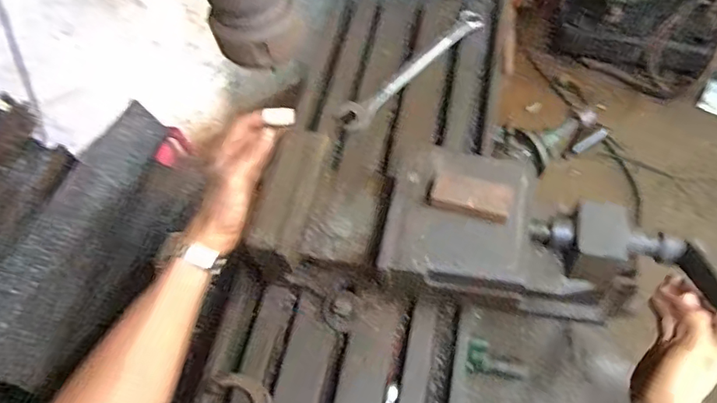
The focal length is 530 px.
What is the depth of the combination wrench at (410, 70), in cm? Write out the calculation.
Opposite edges: (341, 127), (481, 14)
Actual span across the line of sight ≈ 25.0 cm
Span in pixels = √((481 − 341)² + (127 − 14)²) = 180 px
Distance from the camera = focal length × actual span ÷ span in pixels = 530 × 25.0 ÷ 180 = 73.6 cm
